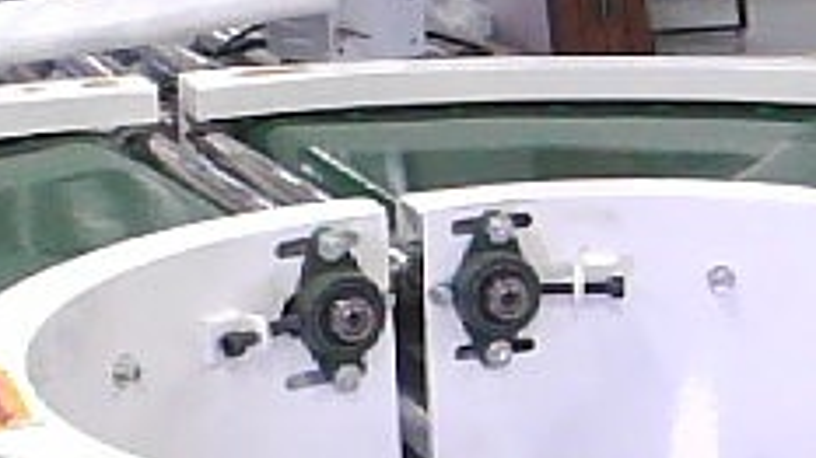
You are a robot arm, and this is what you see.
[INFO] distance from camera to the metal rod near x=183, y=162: 145.0 centimetres.
